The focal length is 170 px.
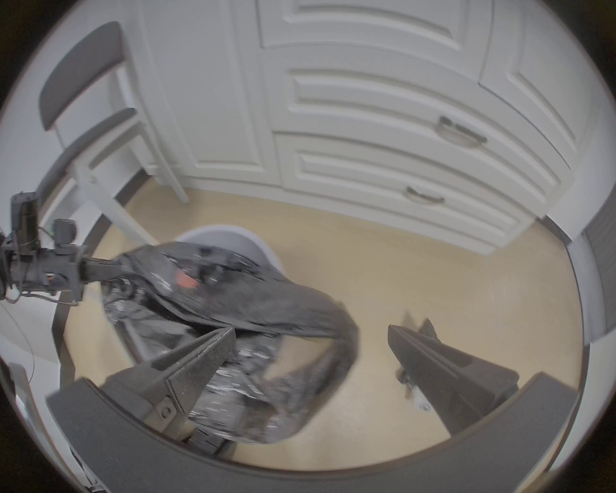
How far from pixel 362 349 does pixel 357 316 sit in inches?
3.16

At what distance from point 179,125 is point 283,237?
0.503 meters

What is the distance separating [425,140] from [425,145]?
0.036 feet

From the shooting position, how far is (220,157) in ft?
1.492

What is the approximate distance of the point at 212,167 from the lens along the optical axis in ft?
1.638

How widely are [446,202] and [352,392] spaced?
1.709 feet

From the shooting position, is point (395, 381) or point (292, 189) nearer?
point (395, 381)

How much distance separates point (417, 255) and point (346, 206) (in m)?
0.273

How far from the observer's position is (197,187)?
636 mm

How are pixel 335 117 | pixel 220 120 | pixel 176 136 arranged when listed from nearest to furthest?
pixel 335 117 < pixel 220 120 < pixel 176 136

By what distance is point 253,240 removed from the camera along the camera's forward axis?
0.214 m

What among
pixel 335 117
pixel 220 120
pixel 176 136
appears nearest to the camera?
pixel 335 117

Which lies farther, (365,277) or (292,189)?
(292,189)

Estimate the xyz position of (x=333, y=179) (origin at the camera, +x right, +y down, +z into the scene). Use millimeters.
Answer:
(70, -182, 431)

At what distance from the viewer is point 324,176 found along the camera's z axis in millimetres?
430

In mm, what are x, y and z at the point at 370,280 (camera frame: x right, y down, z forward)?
(171, 91, 428)

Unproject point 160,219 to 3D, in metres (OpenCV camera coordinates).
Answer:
(-0.646, -0.123, 0.577)

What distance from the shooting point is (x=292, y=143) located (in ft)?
1.202

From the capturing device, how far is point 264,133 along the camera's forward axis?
0.358m

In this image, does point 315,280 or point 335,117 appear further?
point 315,280

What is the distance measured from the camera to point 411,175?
1.107 feet

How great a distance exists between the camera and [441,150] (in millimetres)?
253

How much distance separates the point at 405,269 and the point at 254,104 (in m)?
0.579
